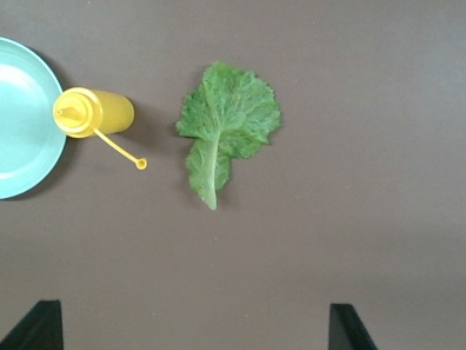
Operator: Using column numbers that increase to the right, is the column of the yellow squeeze bottle at column 84, row 111 the smaller number compared with the lettuce leaf?
Robot: Yes
Operator: If the lettuce leaf had been mistakenly moved to exactly where the yellow squeeze bottle at column 84, row 111 is, which way would it need to go back in the image, right or left?
Robot: Right
